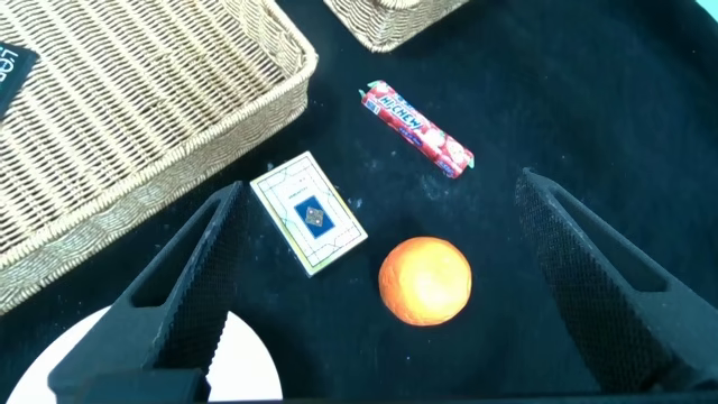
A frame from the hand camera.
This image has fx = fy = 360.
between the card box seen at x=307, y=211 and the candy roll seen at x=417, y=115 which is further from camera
candy roll

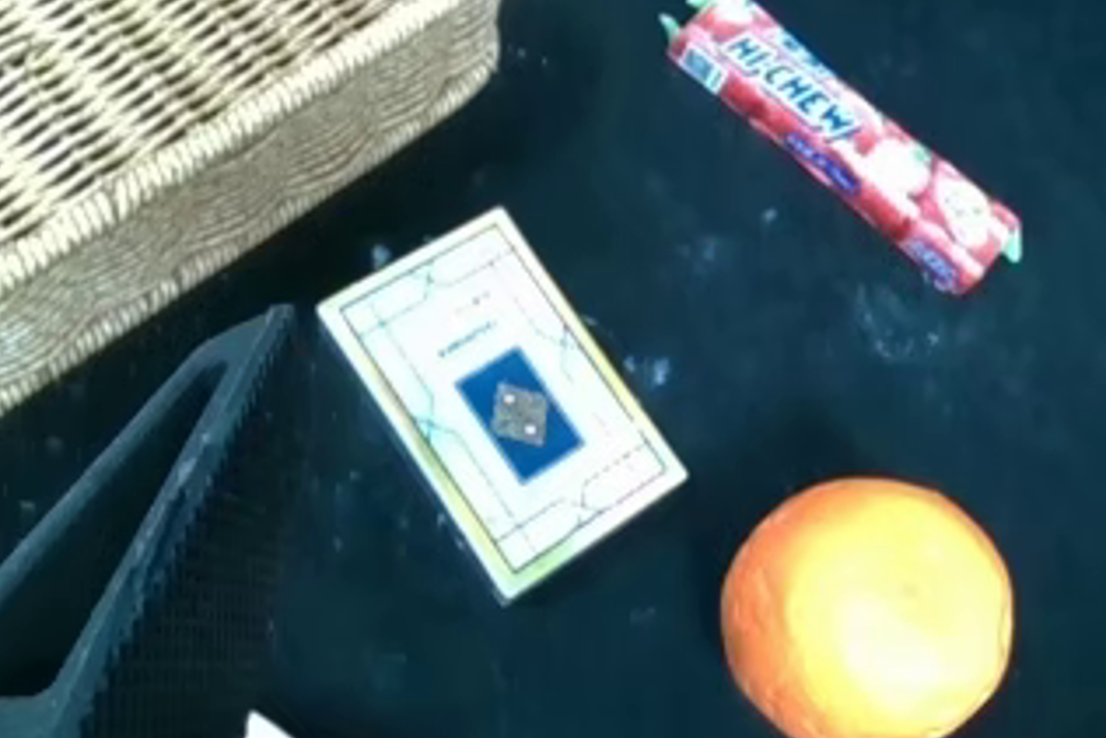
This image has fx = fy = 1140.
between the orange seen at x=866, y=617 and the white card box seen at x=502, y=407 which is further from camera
white card box

